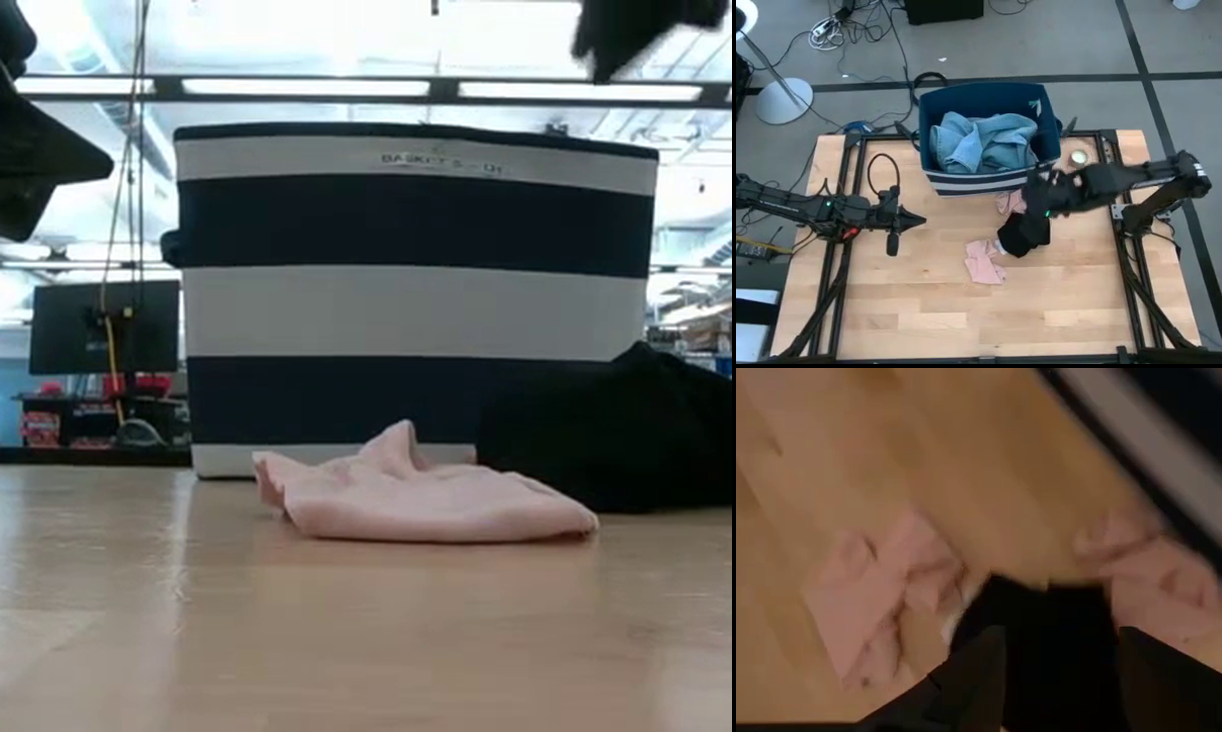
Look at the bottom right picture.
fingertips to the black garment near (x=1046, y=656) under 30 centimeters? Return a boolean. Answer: true
